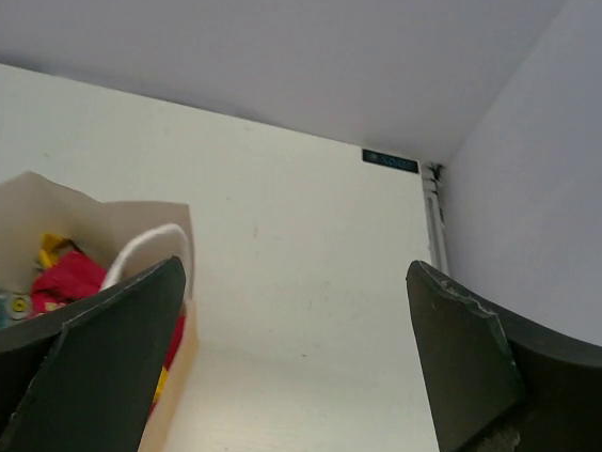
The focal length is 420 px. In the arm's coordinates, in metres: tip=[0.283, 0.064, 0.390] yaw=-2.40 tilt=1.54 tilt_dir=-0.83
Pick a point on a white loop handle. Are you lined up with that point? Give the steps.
White loop handle: pixel (139, 240)
Spot straight below the gripper: (228, 449)
Error right in the image ≈ -0.089 m
Error up in the image ≈ 0.088 m
Image right, in the arm's axes = (cos(yaw), sin(yaw)) = (cos(-2.40), sin(-2.40)) = (-0.737, -0.675)
Image up, in the arm's axes = (-sin(yaw), cos(yaw)) = (0.675, -0.737)
Move = error right × image right + error up × image up = -0.089 × (-0.737, -0.675) + 0.088 × (0.675, -0.737) = (0.125, -0.005) m
Target = tip + move = (0.283, 0.064) + (0.125, -0.005) = (0.408, 0.059) m
Distance to move = √(0.125² + (-0.005)²) = 0.125 m
Lined up (within 0.02 m)? 0.125 ≥ 0.02, so no
